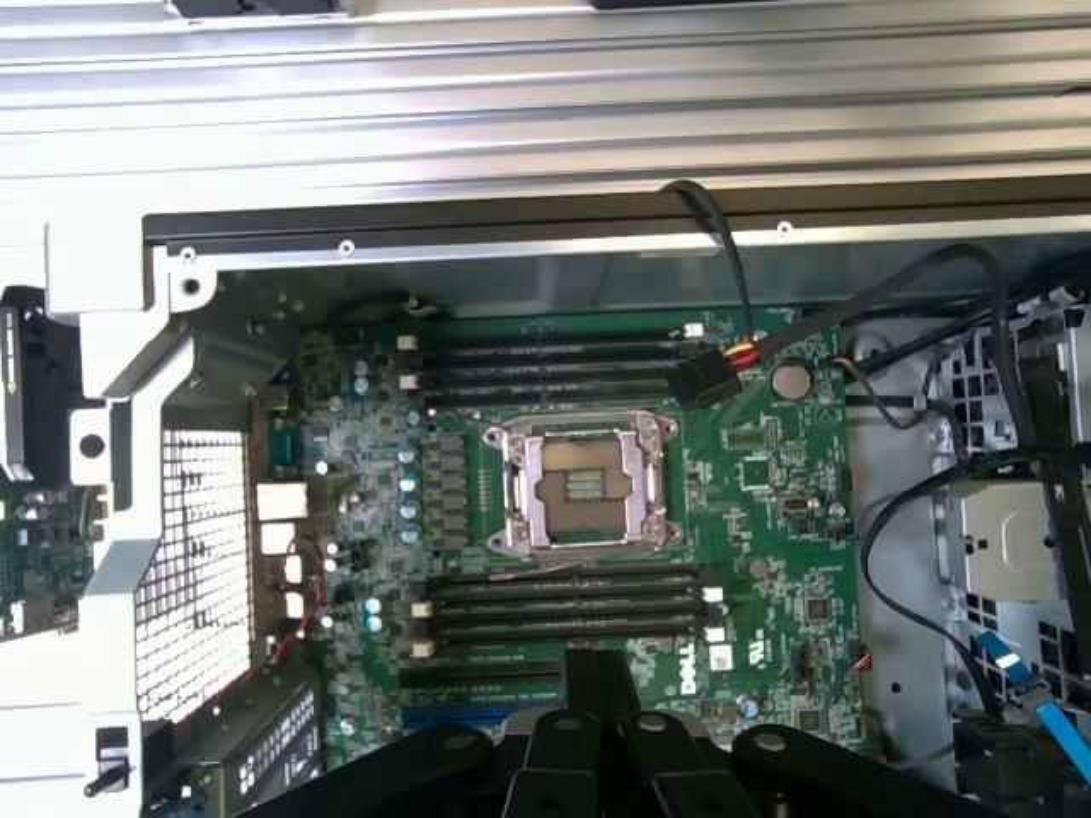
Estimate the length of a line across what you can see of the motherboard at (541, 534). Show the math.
Actual size ≈ 28.4 cm
Edge pixels: (318, 544), (851, 521)
Size in pixels = √((851 − 318)² + (544 − 521)²) = 533 px
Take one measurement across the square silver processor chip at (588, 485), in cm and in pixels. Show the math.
Actual size ≈ 8.3 cm
Edge pixels: (505, 489), (662, 483)
Size in pixels = √((662 − 505)² + (489 − 483)²) = 157 px
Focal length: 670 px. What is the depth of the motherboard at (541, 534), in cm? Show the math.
Depth = focal length × actual size ÷ size in pixels = 670 × 28.4 ÷ 533 = 35.7 cm
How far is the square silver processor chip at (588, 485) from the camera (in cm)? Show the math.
Depth = focal length × actual size ÷ size in pixels = 670 × 8.3 ÷ 157 = 35.4 cm
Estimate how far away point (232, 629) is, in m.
0.302
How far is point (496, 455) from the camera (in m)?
0.359
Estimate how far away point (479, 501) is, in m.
0.358
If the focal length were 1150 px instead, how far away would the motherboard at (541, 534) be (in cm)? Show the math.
Depth = focal length × actual size ÷ size in pixels = 1150 × 28.4 ÷ 533 = 61.3 cm
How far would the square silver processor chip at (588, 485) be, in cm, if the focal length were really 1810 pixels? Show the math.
Depth = focal length × actual size ÷ size in pixels = 1810 × 8.3 ÷ 157 = 95.7 cm
